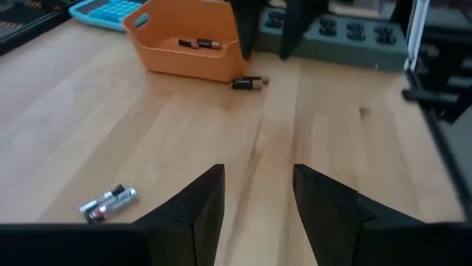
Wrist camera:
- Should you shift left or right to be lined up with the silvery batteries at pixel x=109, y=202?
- For the silvery batteries at pixel x=109, y=202, it's left.
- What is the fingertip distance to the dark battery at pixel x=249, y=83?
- About 0.282 metres straight-line.
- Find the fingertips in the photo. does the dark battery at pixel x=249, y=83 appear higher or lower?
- In the photo, the dark battery at pixel x=249, y=83 appears higher than the fingertips.
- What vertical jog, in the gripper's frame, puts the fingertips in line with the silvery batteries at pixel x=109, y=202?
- Shift 0.087 metres down to line up.
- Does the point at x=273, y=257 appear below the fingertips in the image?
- Yes.
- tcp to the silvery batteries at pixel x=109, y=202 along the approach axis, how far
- Roughly 0.100 metres ahead of the tips.
